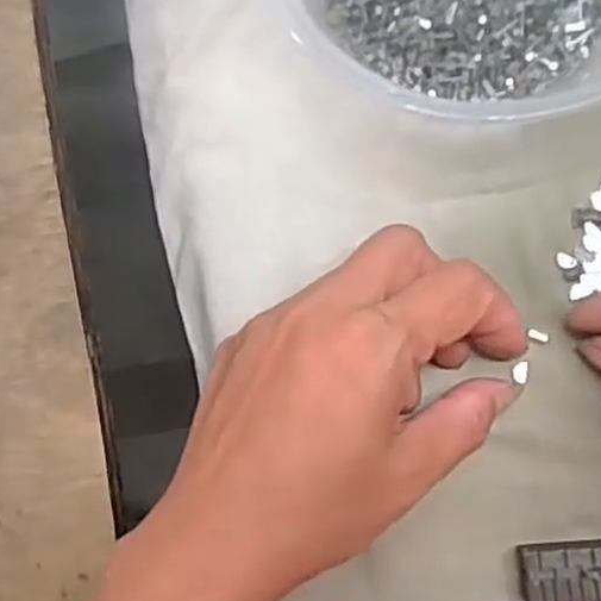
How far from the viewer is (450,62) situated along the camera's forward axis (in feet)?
0.960

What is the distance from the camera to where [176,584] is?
224 millimetres

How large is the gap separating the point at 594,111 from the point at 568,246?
44mm

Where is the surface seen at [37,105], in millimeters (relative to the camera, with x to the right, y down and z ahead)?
(-90, -66, 281)

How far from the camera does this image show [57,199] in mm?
280

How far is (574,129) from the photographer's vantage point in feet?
0.968

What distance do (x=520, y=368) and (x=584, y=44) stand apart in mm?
106

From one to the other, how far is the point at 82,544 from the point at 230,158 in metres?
0.146

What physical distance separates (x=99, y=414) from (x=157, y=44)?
5.56 inches

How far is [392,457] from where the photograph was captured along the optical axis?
239mm

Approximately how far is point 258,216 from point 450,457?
4.25 inches

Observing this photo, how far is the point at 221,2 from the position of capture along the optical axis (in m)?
0.306

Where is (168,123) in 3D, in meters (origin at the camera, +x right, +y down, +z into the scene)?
(-0.051, -0.066, 0.315)

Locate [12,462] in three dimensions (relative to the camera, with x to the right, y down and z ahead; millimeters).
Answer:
(-99, 56, 274)

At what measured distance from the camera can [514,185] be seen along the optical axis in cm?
29.4

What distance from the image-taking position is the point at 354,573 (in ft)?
0.969

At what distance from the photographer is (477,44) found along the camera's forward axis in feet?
0.959
